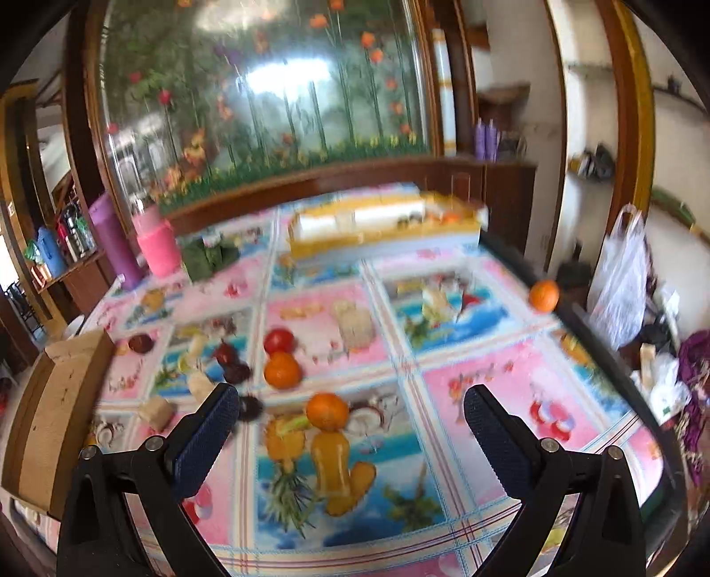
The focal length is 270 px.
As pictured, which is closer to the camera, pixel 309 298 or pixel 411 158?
pixel 309 298

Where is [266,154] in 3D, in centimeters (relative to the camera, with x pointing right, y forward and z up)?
(-42.8, 118.2, 76.9)

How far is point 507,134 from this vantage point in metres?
1.122

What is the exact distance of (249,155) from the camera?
1.164m

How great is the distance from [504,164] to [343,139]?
2.833ft

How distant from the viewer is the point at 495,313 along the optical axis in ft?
0.889

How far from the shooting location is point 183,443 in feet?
0.207

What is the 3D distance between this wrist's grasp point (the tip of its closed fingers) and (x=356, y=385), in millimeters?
104

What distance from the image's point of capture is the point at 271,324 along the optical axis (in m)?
0.306

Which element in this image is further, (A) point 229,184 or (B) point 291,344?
(A) point 229,184

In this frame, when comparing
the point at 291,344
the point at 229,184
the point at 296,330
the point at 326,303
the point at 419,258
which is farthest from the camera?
the point at 229,184

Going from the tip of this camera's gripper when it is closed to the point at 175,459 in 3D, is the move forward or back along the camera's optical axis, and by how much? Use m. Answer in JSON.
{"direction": "back", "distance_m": 0.073}

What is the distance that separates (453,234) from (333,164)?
1.077 m

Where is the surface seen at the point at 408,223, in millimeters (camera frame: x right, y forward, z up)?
(97, 434, 138)

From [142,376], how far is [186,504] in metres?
0.188

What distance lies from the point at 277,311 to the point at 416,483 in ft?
0.803

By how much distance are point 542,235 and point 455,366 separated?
157.4 cm

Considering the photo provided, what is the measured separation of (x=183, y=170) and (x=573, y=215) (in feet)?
6.332

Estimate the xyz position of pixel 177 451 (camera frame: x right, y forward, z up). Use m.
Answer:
(-0.050, 0.059, -0.042)

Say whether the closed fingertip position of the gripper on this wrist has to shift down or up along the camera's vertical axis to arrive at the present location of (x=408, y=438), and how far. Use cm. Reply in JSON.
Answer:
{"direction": "down", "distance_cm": 6.1}

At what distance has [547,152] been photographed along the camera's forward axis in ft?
3.382

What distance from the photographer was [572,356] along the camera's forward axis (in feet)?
0.664

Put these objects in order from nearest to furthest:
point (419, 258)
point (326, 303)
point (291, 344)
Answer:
point (291, 344) → point (326, 303) → point (419, 258)

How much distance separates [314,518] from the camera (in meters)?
0.138

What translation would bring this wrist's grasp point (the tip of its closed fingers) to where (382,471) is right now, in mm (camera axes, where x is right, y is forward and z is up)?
(21, 34, -78)

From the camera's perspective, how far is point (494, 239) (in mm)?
382

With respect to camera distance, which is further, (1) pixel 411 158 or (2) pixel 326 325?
(1) pixel 411 158
